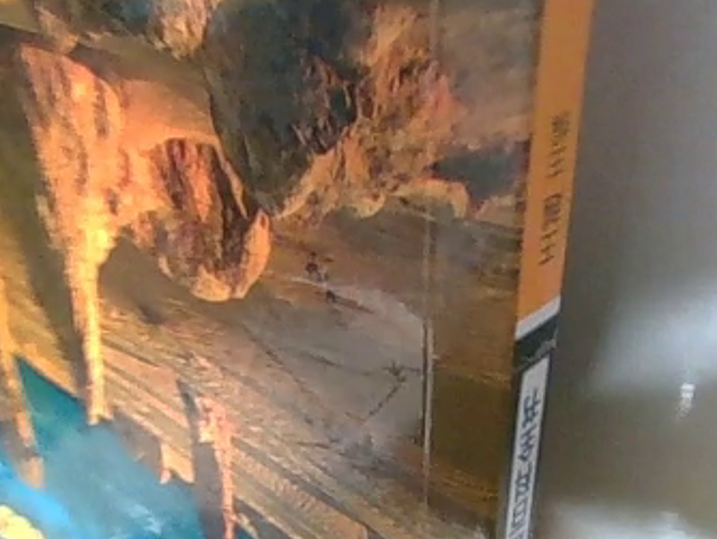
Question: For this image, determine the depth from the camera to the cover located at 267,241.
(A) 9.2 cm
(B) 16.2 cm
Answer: A

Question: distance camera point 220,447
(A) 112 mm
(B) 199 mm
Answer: A

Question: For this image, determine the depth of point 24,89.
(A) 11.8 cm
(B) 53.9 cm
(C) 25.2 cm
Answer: A

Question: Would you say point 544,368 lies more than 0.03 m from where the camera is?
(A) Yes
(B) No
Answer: A

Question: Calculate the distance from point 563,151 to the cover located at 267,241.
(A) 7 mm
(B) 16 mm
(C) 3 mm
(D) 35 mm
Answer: D

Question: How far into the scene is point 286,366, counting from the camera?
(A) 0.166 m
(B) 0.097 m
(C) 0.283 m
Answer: B

